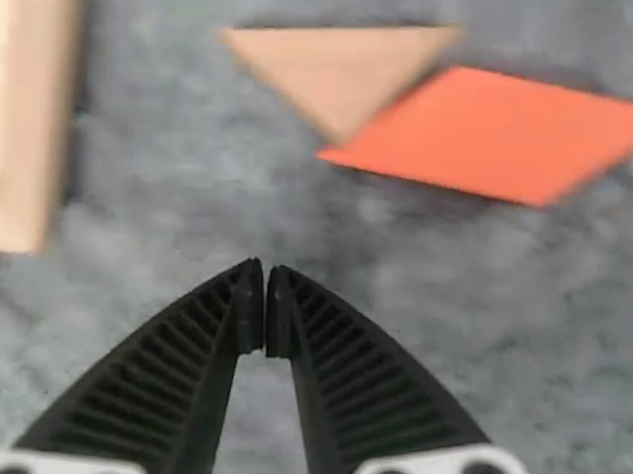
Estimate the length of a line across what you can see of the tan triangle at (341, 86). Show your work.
Physical span ≈ 2.3 cm
Edges: (340, 28), (342, 142)
Apparent span = √((342 − 340)² + (142 − 28)²) = 114 px
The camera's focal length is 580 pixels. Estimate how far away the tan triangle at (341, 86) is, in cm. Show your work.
Distance from the camera = focal length × physical span / apparent span = 580 × 2.3 / 114 = 11.7 cm
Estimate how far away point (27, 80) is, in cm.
11.9
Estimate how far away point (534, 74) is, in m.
0.128
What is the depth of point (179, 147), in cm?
13.1
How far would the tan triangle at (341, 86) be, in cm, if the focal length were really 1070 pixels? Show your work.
Distance from the camera = focal length × physical span / apparent span = 1070 × 2.3 / 114 = 21.6 cm
